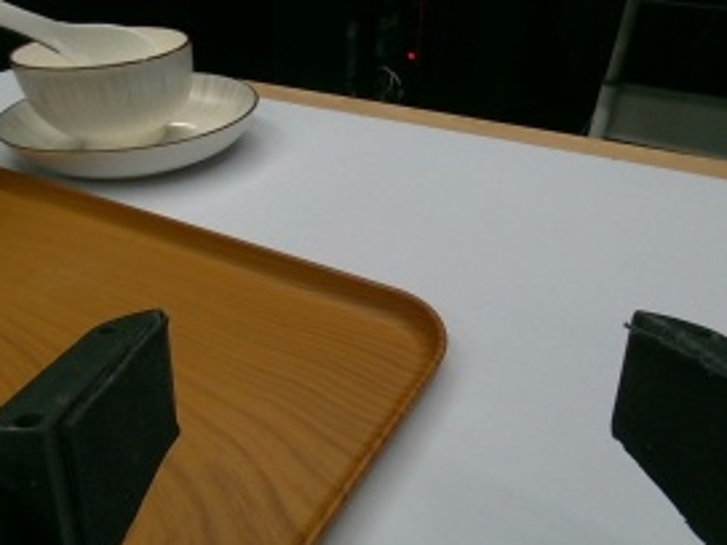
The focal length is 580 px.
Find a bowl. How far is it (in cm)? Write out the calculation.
Location: (110, 102)
Endpoints: (28, 96), (190, 80)
Apparent span = √((190 - 28)² + (96 - 80)²) = 163 px
Real span ≈ 10.7 cm
Distance from the camera = focal length · real span / apparent span = 580 · 10.7 / 163 = 38.1 cm
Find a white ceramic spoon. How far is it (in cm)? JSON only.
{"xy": [86, 44], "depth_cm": 42.6}
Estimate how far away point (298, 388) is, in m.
0.236
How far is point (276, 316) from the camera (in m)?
0.272
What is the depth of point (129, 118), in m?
0.397
